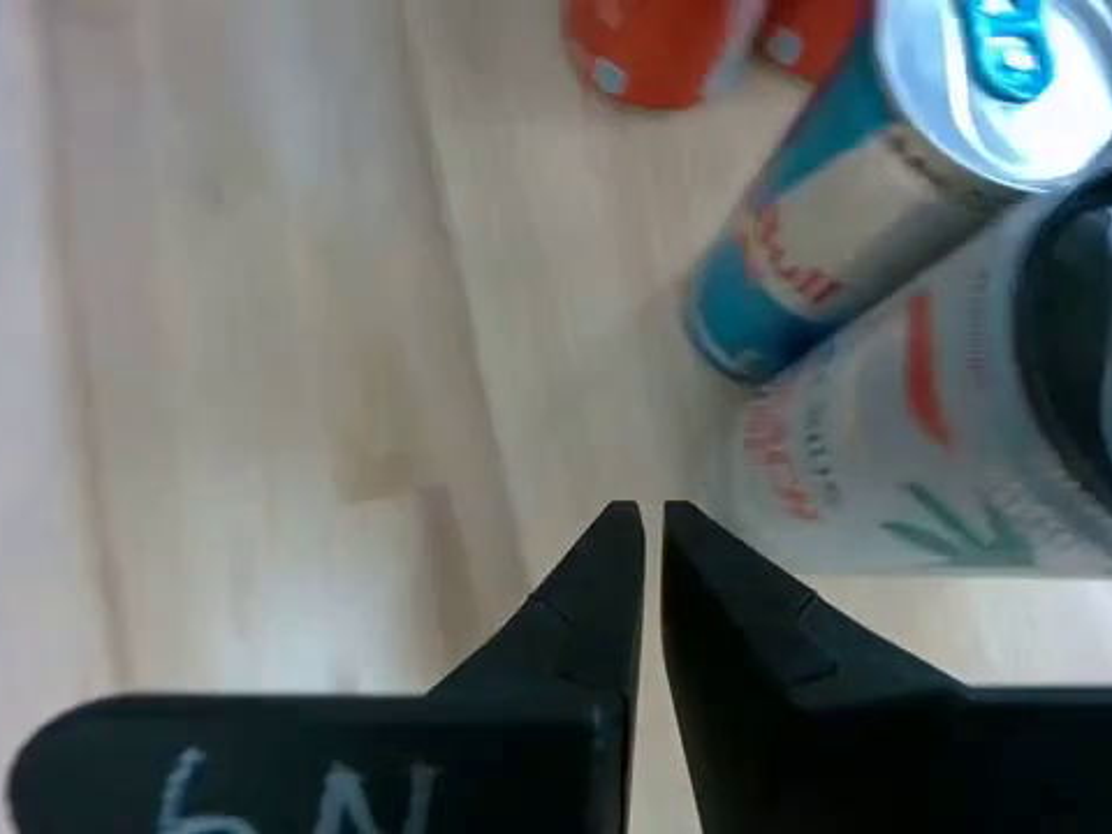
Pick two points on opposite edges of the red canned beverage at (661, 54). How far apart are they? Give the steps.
True size ~ 5.7 cm
Edges: (573, 54), (747, 54)
Size in the image = 747 - 573 = 174 px
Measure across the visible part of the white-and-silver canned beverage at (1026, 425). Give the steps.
True size ~ 5.9 cm
Edges: (1026, 202), (1026, 571)
Size in the image = 571 - 202 = 369 px
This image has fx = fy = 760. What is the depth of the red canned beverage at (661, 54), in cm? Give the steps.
Depth = focal length * true size / size in the image = 760 * 5.7 / 174 = 24.9 cm
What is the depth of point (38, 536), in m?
0.254
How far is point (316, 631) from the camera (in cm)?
26.0
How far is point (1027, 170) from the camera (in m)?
0.122
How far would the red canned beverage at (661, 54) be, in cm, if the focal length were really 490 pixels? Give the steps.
Depth = focal length * true size / size in the image = 490 * 5.7 / 174 = 16.1 cm
